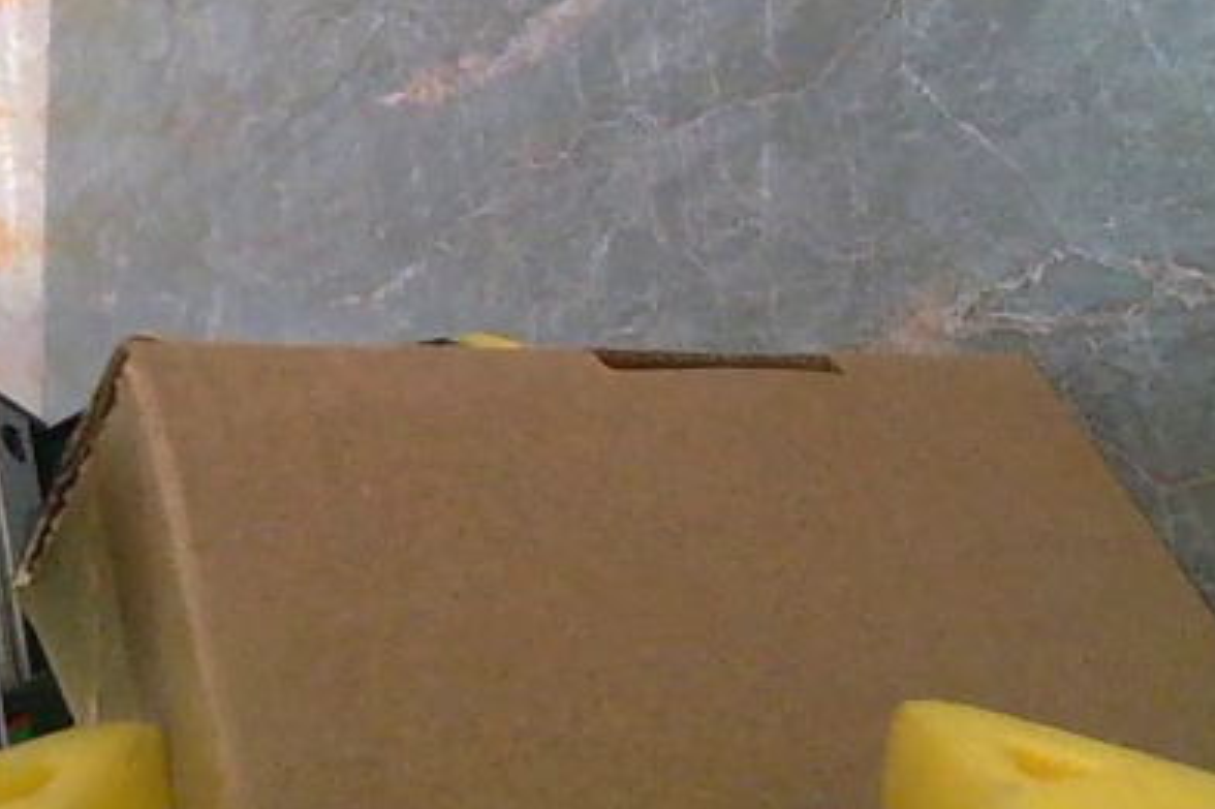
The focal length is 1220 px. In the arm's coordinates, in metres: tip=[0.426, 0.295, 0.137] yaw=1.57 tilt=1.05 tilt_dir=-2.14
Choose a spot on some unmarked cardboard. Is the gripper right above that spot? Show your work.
Unmarked cardboard: at (525, 655)
Where the gripper would land: (525, 761)
Gap right in the picture ≈ -0.004 m
Gap up in the picture ≈ 0.006 m
Picture right, in the arm's axes = (cos(yaw), sin(yaw)) = (cos(1.57), sin(1.57)) = (0.001, 1.000)
Picture up, in the arm's axes = (-sin(yaw), cos(yaw)) = (-1.000, 0.001)
Move = gap right × picture right + gap up × picture up = -0.004 × (0.001, 1.000) + 0.006 × (-1.000, 0.001) = (-0.006, -0.004) m
Target = tip + move = (0.426, 0.295) + (-0.006, -0.004) = (0.420, 0.291) m
Length of the move = √((-0.006)² + (-0.004)²) = 0.007 m
Lined up (within 0.02 m)? 0.007 < 0.02, so yes
